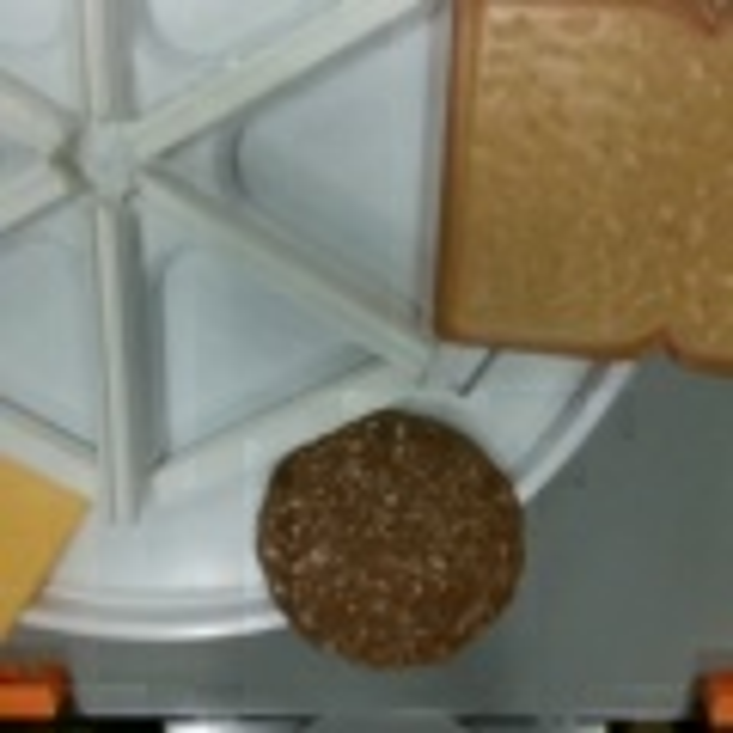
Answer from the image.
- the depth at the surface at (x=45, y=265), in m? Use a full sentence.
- The surface at (x=45, y=265) has a depth from the camera of 0.230 meters.
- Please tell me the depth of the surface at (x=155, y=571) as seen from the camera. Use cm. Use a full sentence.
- The surface at (x=155, y=571) has a depth from the camera of 26.7 centimeters.
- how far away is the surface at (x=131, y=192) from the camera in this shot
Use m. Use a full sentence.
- From the viewpoint of this photo, the surface at (x=131, y=192) is 0.205 meters away.
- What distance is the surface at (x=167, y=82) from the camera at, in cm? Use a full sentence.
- Looking through the camera, the surface at (x=167, y=82) is about 20.7 centimeters away.
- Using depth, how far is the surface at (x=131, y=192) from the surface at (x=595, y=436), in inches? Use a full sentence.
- The vector from the surface at (x=131, y=192) to the surface at (x=595, y=436) has a length of 8.0 inches.
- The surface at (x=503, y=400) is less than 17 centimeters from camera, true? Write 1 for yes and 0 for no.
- 0
